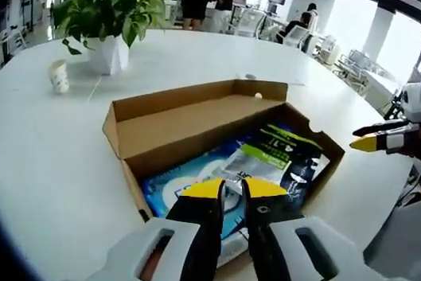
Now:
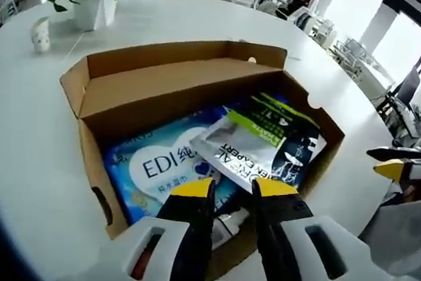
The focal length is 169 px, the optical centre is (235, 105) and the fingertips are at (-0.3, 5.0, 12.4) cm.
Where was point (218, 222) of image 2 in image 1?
[240, 235]
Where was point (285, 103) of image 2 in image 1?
[290, 131]
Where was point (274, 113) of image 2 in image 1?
[280, 141]
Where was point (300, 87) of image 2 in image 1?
[301, 115]
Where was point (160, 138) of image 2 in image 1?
[187, 171]
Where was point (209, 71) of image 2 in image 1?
[223, 110]
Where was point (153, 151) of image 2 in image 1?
[182, 182]
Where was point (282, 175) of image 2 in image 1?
[289, 192]
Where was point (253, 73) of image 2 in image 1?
[260, 109]
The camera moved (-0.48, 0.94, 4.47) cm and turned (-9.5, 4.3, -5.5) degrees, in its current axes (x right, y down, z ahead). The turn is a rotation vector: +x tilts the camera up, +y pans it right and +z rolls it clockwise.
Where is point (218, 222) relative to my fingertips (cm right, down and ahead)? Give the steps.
Same point in image 1: (240, 235)
Lens distortion: too large to triangulate
Depth ≈ 14.3 cm
Right of the camera ≈ -1.8 cm
Down from the camera ≈ 12.1 cm
Offset = (right, down, depth) − fingertips = (-1.8, 12.1, 14.3) − (-0.3, 5.0, 12.4) = (-1.5, 7.1, 1.9) cm
If I closed now, would that point be between the fingertips? no
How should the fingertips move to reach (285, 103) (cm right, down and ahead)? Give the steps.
Same point in image 1: (290, 131)
Lens distortion: too large to triangulate
Depth ≈ 26.5 cm
Right of the camera ≈ 8.1 cm
Down from the camera ≈ -0.4 cm
Offset = (right, down, depth) − fingertips = (8.1, -0.4, 26.5) − (-0.3, 5.0, 12.4) = (8.4, -5.4, 14.1) cm
If I closed now, would that point be between the fingertips? no
